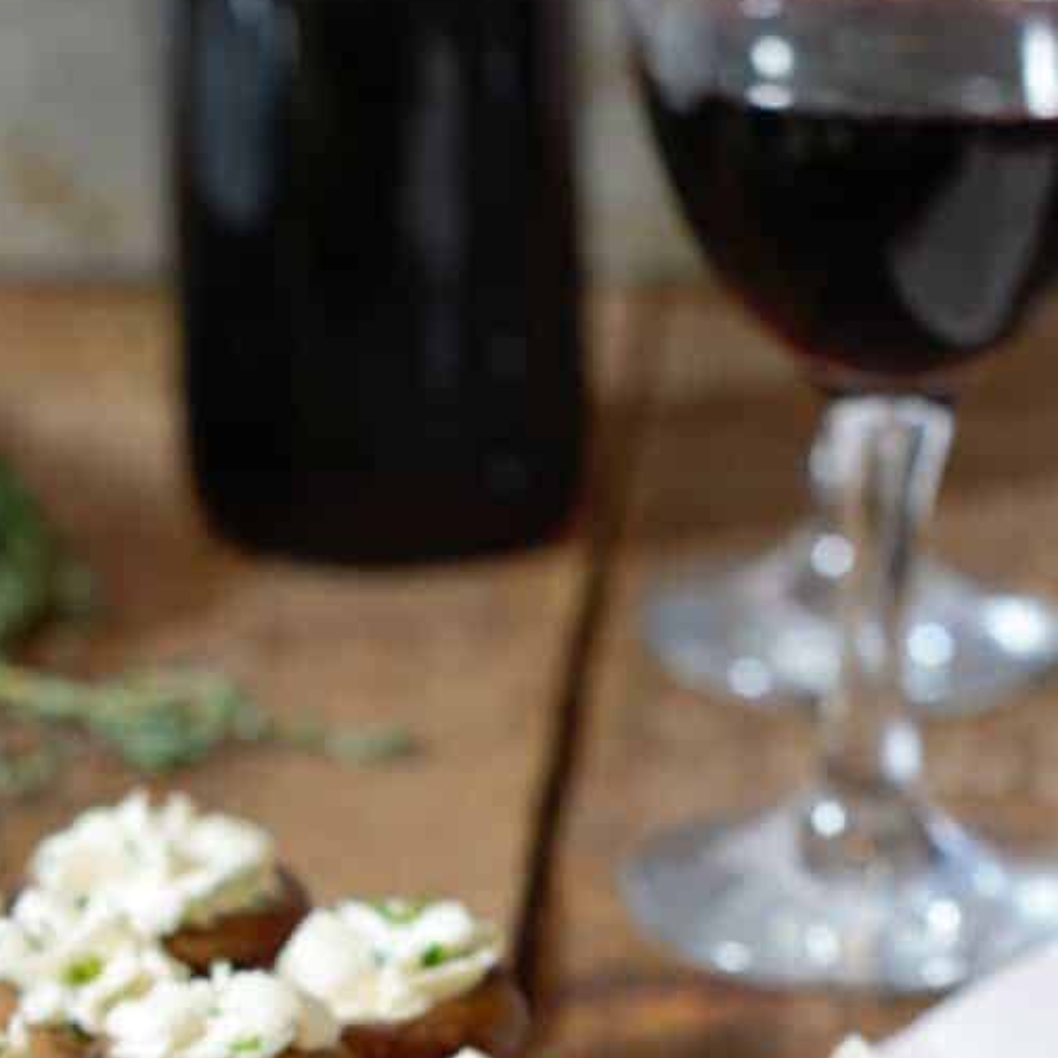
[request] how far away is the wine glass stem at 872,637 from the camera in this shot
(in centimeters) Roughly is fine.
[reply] Roughly 85 centimeters.
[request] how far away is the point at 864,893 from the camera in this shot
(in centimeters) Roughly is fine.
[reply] Roughly 87 centimeters.
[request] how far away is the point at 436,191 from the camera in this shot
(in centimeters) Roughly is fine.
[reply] Roughly 100 centimeters.
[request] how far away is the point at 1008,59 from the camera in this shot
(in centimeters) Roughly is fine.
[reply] Roughly 80 centimeters.
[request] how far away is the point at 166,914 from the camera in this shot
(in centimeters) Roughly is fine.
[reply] Roughly 74 centimeters.
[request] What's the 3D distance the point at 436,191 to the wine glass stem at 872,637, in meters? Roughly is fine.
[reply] Close to 0.19 meters.
